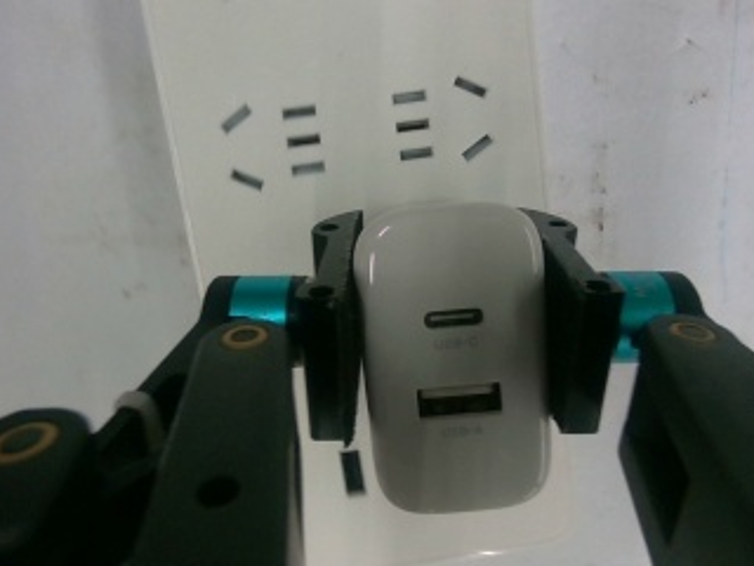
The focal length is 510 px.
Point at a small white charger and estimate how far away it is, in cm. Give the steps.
Pixel: (448, 262)
Endpoints: (447, 203), (456, 510)
Span in pixels = sqrt((456 - 447)**2 + (510 - 203)**2) = 307 px
Actual span ~ 5.8 cm
Distance = focal length * actual span / span in pixels = 510 * 5.8 / 307 = 9.6 cm
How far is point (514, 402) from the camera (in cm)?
9.5
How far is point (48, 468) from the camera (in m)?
0.051
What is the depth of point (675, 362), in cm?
6.8
